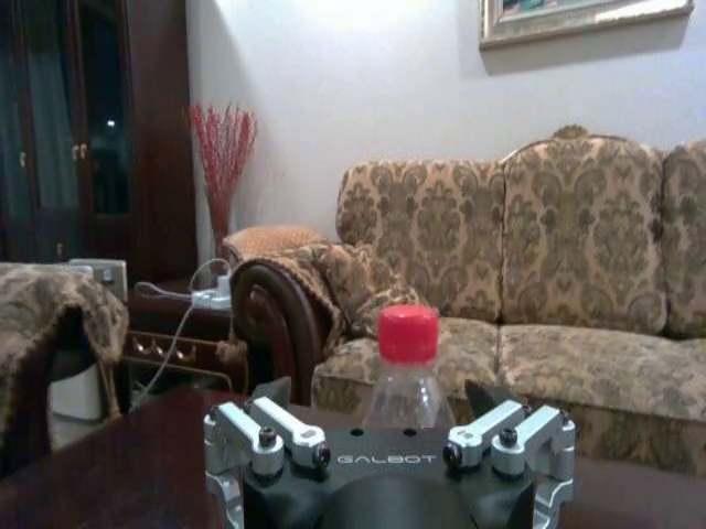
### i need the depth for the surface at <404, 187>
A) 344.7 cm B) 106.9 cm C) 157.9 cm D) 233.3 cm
C

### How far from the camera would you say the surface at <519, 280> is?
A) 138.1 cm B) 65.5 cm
A

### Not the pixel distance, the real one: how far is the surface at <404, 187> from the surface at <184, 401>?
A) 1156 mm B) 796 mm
A

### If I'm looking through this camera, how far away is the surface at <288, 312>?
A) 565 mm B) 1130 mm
B

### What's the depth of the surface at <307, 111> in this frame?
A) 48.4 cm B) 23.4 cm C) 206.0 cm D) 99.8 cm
C

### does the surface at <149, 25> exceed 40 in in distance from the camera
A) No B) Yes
B

